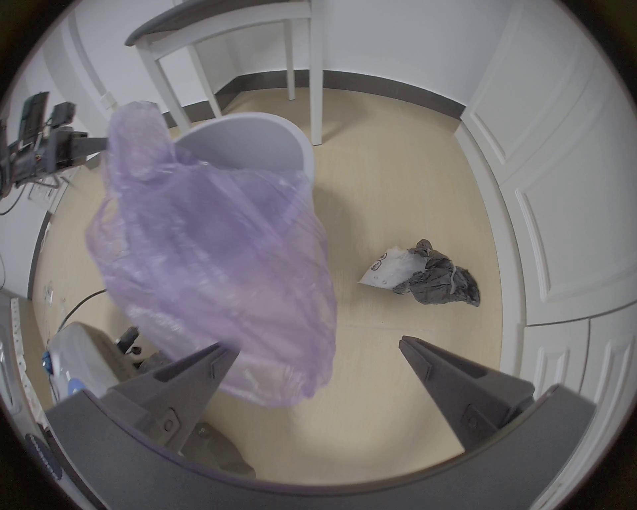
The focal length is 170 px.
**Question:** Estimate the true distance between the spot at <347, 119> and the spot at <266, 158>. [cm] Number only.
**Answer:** 52.1

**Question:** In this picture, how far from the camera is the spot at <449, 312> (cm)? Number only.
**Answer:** 32.9

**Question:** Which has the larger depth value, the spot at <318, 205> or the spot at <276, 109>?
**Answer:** spot at <276, 109>

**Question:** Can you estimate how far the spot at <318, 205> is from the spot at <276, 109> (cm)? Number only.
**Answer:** 53.5

